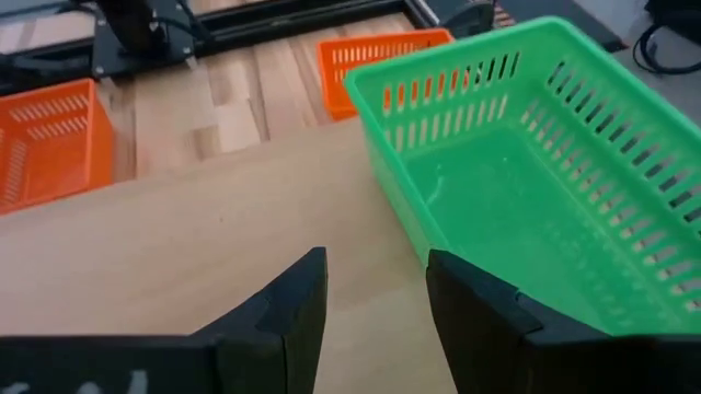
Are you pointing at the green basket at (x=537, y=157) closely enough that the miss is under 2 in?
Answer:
No
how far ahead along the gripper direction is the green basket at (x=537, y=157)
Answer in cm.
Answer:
About 10.1 cm.
